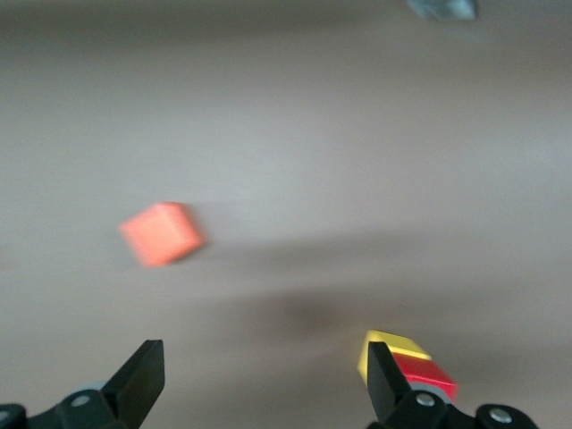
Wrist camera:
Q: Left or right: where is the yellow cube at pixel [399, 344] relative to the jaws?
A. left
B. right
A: B
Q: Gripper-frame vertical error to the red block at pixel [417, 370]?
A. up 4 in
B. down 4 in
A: B
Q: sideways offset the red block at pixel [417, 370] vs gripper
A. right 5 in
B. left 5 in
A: A
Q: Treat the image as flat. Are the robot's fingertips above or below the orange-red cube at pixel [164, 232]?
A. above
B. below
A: B
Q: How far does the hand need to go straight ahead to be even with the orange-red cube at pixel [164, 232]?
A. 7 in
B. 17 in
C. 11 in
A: A
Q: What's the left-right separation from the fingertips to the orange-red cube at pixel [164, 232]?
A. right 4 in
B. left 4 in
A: B
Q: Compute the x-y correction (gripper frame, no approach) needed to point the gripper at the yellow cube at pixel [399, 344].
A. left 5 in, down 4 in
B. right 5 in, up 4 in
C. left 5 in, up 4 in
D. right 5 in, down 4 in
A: D
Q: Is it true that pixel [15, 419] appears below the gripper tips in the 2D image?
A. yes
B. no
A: A
